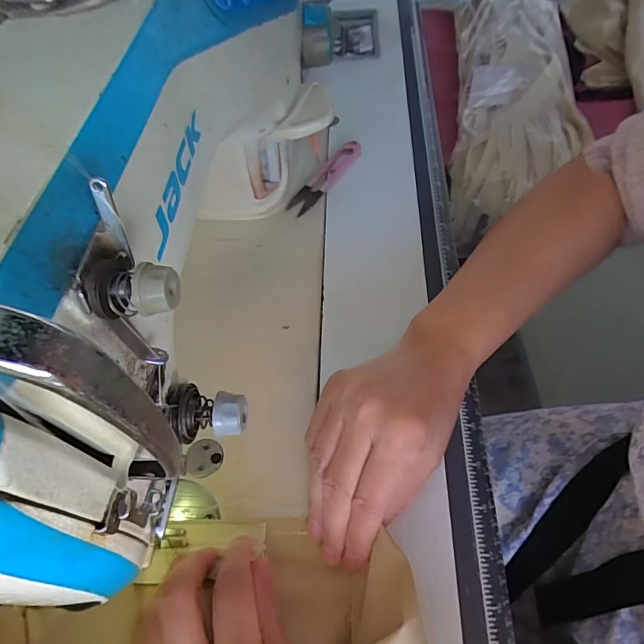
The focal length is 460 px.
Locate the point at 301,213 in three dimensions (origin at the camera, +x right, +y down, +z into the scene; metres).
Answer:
(-0.019, -0.098, 0.416)

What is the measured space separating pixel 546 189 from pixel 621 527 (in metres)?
0.266

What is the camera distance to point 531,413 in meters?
0.475

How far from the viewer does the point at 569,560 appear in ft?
1.337

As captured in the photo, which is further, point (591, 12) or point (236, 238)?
point (591, 12)

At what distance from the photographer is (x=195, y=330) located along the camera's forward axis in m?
0.349

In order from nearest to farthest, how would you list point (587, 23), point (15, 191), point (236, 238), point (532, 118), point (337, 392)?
point (15, 191) → point (337, 392) → point (236, 238) → point (532, 118) → point (587, 23)

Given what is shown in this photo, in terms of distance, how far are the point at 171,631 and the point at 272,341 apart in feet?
0.633

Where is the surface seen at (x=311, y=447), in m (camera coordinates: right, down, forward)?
(-0.006, 0.072, 0.264)

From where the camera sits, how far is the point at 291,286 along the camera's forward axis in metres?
0.372

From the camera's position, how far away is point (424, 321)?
0.969ft

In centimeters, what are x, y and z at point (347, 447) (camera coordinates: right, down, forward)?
(1.4, 6.6, 24.3)

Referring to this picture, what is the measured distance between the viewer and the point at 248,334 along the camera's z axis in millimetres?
354

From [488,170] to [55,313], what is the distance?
657mm

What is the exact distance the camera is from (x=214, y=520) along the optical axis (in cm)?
28.1

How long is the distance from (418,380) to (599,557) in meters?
0.249

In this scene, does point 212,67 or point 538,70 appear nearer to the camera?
point 212,67

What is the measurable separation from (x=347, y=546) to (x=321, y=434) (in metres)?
0.062

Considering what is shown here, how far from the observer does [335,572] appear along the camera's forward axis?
257mm

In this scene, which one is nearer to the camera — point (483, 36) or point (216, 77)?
point (216, 77)

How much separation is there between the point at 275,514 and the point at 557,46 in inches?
34.55

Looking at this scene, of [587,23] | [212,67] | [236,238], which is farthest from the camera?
[587,23]

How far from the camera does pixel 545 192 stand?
1.162ft
